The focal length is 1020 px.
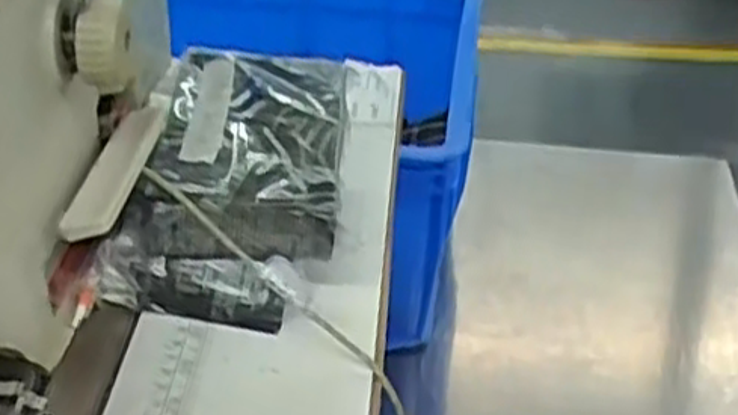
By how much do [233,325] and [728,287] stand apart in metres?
0.604

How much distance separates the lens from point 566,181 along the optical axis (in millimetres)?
1019

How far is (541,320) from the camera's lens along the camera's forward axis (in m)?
0.875

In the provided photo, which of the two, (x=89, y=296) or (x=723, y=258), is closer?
(x=89, y=296)

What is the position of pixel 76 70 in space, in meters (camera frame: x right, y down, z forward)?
(-0.131, -0.062, 0.451)

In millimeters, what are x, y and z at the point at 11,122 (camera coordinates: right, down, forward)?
(-147, -35, 414)

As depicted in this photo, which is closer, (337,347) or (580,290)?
(337,347)

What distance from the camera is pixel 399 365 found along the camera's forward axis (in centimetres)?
81.7

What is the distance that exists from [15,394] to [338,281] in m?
0.178

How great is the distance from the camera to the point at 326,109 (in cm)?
53.7

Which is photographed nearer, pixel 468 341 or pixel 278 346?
pixel 278 346

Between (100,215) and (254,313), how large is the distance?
0.297 feet

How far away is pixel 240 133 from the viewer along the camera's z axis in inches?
19.87

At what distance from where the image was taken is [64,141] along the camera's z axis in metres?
0.486

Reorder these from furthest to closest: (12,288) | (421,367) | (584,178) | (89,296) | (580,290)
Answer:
1. (584,178)
2. (580,290)
3. (421,367)
4. (89,296)
5. (12,288)

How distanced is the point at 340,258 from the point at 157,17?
184mm

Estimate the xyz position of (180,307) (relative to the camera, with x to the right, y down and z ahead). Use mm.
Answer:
(-92, 49, 494)

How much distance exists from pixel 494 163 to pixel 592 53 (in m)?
0.895

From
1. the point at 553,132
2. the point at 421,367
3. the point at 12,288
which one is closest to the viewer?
the point at 12,288

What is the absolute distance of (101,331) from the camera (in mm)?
486

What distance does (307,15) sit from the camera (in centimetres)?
96.2

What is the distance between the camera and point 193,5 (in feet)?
3.337

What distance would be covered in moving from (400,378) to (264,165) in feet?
1.156
